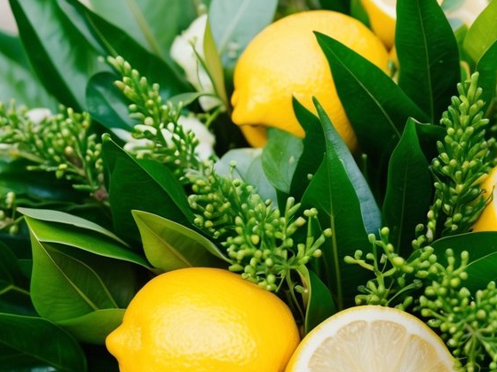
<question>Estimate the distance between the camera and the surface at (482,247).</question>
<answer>~19.4 inches</answer>
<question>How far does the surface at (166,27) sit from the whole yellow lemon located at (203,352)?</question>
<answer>~7.1 inches</answer>
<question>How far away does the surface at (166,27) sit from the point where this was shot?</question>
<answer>~23.5 inches</answer>
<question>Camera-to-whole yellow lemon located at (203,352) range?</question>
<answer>~19.0 inches</answer>
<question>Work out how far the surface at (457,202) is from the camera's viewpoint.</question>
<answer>~19.6 inches</answer>
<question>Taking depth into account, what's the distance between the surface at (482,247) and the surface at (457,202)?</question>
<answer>~0.8 inches</answer>
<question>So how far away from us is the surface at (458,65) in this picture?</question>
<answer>~20.6 inches</answer>
